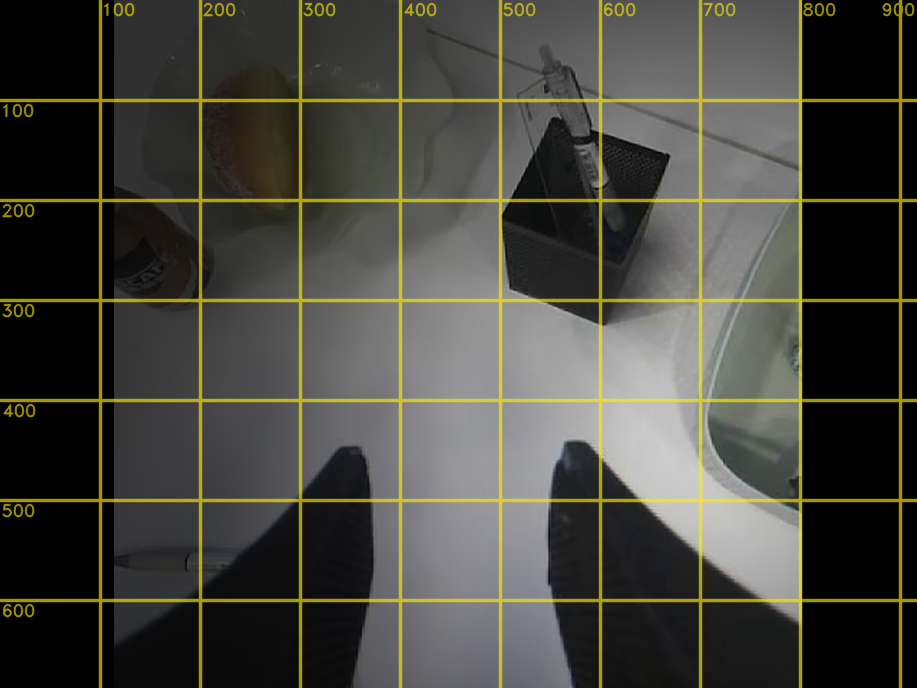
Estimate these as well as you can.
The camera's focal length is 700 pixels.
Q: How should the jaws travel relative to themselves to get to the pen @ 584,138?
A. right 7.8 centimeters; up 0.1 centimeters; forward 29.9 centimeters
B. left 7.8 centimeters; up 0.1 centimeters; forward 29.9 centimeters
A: A. right 7.8 centimeters; up 0.1 centimeters; forward 29.9 centimeters
